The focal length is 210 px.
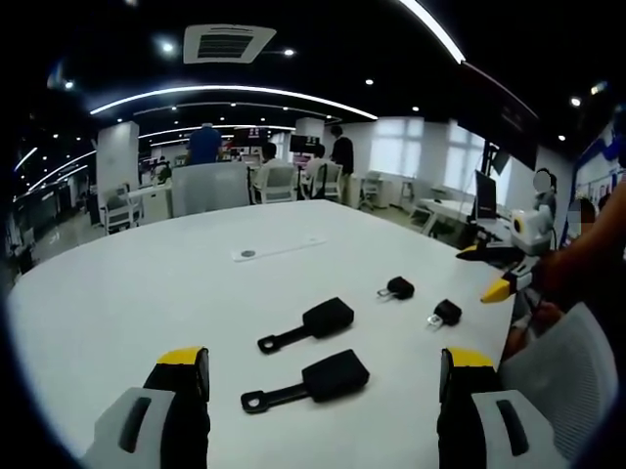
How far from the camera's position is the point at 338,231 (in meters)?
0.758

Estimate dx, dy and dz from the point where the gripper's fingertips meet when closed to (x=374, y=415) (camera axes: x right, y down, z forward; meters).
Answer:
(0.058, 0.139, 0.066)

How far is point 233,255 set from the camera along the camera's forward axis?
1.728 ft

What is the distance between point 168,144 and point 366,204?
19.181ft

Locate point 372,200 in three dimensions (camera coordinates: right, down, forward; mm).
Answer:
(1040, -1031, 4181)

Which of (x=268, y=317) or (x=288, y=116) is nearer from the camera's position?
(x=268, y=317)

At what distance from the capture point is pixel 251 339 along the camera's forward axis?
0.283 meters

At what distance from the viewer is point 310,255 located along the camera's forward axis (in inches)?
22.01

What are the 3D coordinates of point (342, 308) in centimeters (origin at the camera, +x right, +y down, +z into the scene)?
(3.3, 9.5, 32.6)

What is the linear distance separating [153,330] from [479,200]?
3.889ft

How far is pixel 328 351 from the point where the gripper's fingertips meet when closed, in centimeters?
18.7

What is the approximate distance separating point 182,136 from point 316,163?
4686 mm

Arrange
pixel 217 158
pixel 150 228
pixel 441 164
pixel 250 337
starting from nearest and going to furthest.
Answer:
1. pixel 250 337
2. pixel 150 228
3. pixel 217 158
4. pixel 441 164

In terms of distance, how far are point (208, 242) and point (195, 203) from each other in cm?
51.9

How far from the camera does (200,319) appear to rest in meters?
0.302

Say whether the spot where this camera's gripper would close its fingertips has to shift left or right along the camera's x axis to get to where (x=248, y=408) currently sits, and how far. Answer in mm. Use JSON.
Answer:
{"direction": "left", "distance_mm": 89}

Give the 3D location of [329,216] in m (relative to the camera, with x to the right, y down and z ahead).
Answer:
(0.029, -0.152, 0.934)

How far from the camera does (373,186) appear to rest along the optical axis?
4.075 m

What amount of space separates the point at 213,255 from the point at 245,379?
0.388m

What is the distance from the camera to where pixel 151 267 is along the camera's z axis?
0.419m

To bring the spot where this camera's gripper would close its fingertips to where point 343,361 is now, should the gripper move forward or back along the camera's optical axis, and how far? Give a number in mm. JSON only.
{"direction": "forward", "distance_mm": 117}

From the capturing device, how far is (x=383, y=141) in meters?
4.636

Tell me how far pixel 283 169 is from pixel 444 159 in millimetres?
3450

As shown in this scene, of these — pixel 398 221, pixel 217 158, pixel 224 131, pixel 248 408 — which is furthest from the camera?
pixel 224 131

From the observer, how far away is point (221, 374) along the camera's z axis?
0.215 meters

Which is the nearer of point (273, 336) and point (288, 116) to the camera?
point (273, 336)

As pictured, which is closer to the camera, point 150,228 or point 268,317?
point 268,317
